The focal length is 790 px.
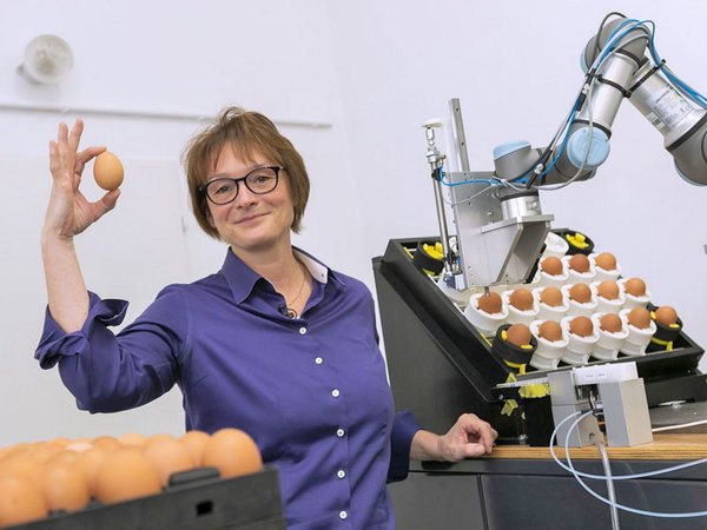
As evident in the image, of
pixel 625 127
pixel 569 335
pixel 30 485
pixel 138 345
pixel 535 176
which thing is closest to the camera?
pixel 30 485

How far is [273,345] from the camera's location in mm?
1242

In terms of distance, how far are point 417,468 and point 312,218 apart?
6.70ft

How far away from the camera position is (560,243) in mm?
1852

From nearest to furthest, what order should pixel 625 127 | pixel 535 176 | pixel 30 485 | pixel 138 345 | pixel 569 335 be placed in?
pixel 30 485
pixel 138 345
pixel 535 176
pixel 569 335
pixel 625 127

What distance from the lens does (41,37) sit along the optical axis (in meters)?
2.78

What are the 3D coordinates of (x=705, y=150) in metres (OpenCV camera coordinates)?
(0.59, -0.19, 1.32)

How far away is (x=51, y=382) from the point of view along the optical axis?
272cm

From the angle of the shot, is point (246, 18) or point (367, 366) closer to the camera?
point (367, 366)

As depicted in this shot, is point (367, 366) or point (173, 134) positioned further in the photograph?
point (173, 134)

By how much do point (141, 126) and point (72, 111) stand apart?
0.27 m

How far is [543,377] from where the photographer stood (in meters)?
1.41

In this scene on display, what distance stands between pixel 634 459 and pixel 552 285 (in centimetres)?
63

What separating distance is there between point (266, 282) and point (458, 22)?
1.83 m

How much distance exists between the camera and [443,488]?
4.93ft

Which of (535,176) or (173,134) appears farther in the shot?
(173,134)

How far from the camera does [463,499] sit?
57.1 inches

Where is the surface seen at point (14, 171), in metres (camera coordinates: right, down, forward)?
(-1.18, -0.33, 2.77)

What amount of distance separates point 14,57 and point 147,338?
84.8 inches

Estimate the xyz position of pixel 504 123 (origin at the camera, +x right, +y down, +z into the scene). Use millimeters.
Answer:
(499, -468, 2609)

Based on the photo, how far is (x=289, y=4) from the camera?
11.8 ft

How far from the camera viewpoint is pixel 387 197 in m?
3.36

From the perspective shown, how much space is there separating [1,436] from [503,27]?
83.9 inches
